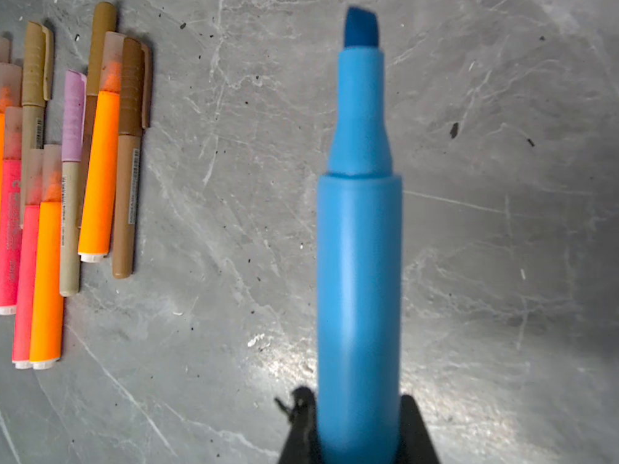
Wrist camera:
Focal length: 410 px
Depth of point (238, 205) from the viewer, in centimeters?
23.3
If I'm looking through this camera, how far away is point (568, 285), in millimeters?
159
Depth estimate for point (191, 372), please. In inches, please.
9.8
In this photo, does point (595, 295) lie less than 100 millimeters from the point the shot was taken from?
No
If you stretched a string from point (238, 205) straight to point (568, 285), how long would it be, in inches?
6.4
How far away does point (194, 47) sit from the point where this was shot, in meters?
0.247
